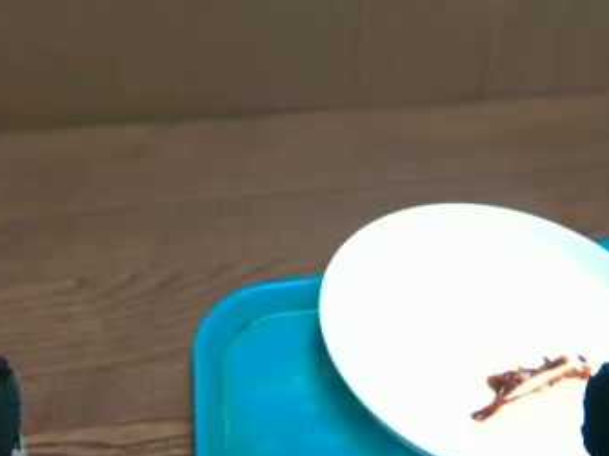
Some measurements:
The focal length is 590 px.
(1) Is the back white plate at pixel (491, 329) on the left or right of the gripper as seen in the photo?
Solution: From what I can see, right.
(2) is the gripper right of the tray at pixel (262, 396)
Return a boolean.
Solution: true
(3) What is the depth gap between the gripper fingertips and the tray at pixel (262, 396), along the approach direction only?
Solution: 5.9 inches more.
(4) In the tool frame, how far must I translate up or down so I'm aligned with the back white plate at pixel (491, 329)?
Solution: Move the gripper 5.7 inches down.
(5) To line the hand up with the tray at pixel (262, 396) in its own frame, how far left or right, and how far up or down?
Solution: The gripper should go 0.8 inches left and 6.2 inches down.
